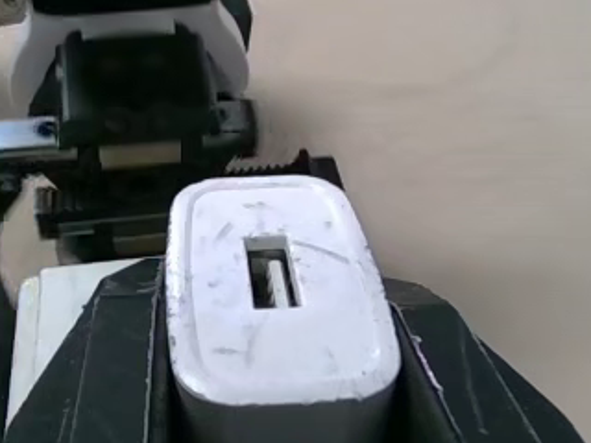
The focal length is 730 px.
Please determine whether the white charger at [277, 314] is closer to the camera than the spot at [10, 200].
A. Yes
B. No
A.
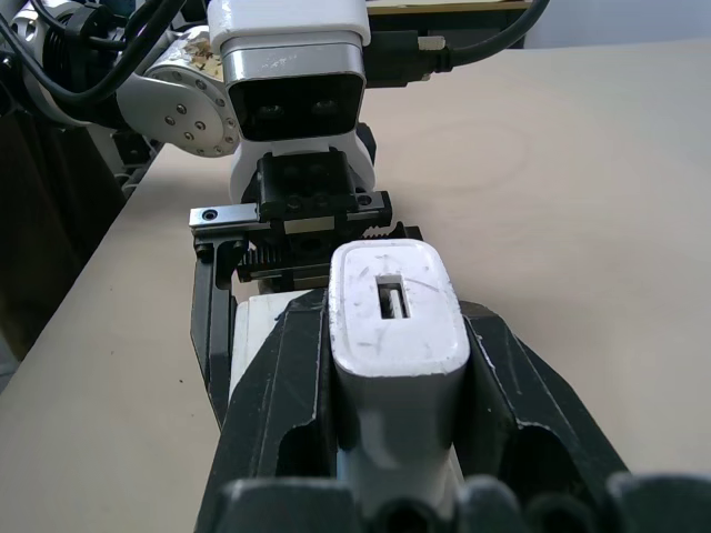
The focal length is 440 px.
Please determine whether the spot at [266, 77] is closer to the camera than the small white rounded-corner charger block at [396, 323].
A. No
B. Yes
A.
